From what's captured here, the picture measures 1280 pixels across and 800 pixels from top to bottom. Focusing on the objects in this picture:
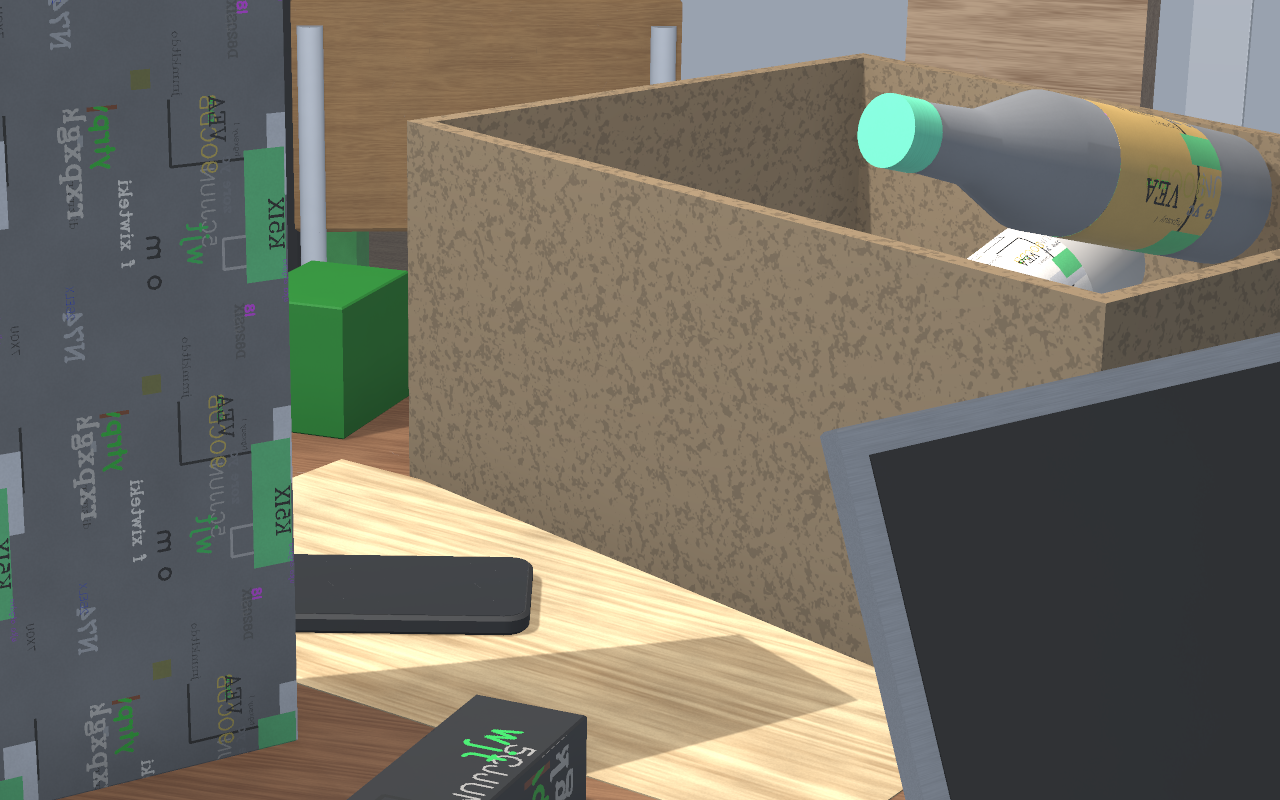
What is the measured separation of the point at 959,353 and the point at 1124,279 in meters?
0.259

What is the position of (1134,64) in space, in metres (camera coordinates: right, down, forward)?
(0.447, -0.304, 2.431)

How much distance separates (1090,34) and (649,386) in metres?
1.408

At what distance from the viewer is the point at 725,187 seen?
1.351 m

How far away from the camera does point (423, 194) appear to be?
3.996ft

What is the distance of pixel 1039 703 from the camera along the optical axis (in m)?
0.762

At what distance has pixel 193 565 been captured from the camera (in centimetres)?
93.7

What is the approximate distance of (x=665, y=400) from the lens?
111.9cm

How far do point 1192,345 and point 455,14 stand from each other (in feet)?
6.501

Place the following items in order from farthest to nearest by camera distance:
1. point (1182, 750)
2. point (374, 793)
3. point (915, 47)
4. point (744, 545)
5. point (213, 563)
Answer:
point (915, 47), point (744, 545), point (213, 563), point (374, 793), point (1182, 750)

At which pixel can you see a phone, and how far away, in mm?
(412, 594), 1098 mm

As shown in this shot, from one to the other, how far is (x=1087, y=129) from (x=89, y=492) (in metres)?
0.448

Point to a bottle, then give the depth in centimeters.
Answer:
(1082, 170), 111.0 centimeters

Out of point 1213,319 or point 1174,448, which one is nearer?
point 1174,448

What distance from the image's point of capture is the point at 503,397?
1.202m

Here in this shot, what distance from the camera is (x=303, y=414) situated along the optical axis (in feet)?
4.333

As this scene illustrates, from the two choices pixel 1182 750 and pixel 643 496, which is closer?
pixel 1182 750

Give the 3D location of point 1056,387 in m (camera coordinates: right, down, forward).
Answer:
(0.122, -0.004, 0.786)

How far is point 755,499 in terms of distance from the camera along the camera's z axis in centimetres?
108.9
